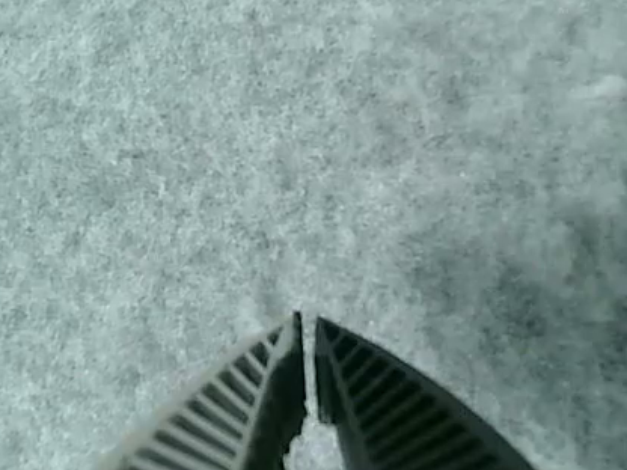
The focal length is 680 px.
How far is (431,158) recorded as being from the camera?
0.446 ft

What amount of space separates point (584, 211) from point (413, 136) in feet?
0.120

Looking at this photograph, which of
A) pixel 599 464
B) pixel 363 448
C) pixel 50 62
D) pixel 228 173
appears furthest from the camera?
pixel 50 62

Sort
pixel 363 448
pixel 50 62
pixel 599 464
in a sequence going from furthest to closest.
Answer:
1. pixel 50 62
2. pixel 599 464
3. pixel 363 448

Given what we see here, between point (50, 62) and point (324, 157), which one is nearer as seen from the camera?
point (324, 157)

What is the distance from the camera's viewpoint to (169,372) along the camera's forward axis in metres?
0.166

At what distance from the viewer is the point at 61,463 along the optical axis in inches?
7.25

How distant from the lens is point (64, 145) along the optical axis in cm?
20.2

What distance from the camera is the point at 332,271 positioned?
0.146 meters

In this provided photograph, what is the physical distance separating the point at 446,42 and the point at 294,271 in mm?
58

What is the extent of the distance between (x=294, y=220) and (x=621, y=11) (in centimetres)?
7.7

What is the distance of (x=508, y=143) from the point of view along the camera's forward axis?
0.422 feet

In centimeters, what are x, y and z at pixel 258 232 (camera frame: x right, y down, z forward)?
(-1.3, -0.1, 15.7)

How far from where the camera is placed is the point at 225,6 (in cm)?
16.6

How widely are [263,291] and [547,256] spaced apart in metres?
0.063

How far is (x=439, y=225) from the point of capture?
0.442 feet

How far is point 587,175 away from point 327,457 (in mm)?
76

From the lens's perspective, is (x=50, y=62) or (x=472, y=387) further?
(x=50, y=62)

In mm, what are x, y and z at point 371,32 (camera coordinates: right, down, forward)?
(12, -43, 145)

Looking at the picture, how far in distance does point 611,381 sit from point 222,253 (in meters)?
0.089

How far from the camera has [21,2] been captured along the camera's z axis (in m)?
0.220

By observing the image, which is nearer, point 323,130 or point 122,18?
point 323,130

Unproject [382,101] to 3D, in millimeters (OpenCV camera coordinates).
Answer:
(14, -28, 143)
